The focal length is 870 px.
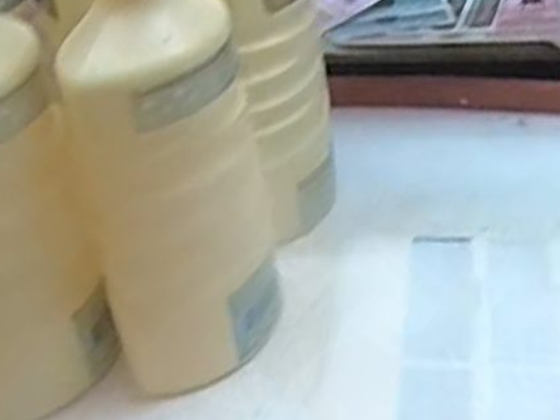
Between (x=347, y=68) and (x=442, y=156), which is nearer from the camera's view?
(x=442, y=156)

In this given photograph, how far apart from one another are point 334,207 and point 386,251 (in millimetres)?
47

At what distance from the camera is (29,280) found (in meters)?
0.40

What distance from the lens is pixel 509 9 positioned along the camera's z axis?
2.265ft

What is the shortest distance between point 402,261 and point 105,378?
0.17m

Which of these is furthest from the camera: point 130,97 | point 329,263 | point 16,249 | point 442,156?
point 442,156

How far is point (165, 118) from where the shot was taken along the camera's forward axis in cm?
35.4

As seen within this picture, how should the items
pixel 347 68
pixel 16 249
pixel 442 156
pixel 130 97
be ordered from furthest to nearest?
1. pixel 347 68
2. pixel 442 156
3. pixel 16 249
4. pixel 130 97

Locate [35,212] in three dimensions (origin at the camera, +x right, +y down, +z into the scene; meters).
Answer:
(-0.107, 0.001, 0.383)

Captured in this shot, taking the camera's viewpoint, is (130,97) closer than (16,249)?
Yes

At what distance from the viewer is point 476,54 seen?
643 millimetres

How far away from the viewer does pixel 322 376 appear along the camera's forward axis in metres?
0.43

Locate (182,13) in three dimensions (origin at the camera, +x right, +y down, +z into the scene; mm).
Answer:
(-40, -81, 357)

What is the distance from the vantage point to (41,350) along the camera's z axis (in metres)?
0.41

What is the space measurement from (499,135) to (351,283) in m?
0.17

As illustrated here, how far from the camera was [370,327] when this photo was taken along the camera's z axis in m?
0.45

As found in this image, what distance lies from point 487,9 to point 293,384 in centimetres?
40.1

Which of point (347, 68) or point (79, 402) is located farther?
point (347, 68)

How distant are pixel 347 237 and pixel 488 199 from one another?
3.53 inches

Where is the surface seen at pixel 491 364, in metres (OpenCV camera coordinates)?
(0.102, 0.074, 0.422)

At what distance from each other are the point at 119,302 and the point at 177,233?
47 mm

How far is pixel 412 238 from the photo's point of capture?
507 millimetres

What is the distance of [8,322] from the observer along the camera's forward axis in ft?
1.30
